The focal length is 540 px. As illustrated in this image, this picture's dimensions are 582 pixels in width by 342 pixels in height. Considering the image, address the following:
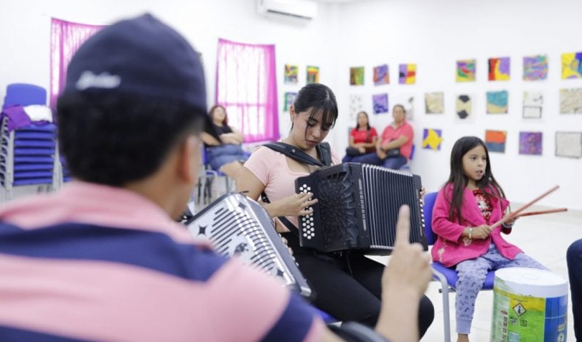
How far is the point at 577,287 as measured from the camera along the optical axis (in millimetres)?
2198

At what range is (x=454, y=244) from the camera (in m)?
2.44

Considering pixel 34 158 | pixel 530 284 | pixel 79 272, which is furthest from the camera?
pixel 34 158

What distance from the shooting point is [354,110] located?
8.01 m

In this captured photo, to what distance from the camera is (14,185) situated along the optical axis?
4.67 m

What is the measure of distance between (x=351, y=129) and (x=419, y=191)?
19.0 feet

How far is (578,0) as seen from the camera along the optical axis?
584 centimetres

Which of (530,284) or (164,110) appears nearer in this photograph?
(164,110)

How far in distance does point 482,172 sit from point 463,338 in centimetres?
78

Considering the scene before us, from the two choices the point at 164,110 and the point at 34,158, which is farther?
the point at 34,158

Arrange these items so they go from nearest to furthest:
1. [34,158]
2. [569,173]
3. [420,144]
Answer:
[34,158], [569,173], [420,144]

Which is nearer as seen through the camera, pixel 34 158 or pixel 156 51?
pixel 156 51

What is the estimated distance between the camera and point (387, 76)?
7.55 m

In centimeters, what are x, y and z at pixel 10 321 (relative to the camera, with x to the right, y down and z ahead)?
(-28, 15, 53)

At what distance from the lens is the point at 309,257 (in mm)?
2042

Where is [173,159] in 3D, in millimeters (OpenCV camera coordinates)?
(-139, -14, 639)

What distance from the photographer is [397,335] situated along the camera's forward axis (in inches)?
31.7

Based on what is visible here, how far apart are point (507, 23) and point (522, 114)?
1.11m

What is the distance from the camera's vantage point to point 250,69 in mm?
7155

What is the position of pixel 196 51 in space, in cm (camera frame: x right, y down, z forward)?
(-12, -15, 69)

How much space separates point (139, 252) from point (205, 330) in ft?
0.35

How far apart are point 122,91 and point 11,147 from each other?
15.1ft

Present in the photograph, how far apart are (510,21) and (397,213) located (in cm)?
518
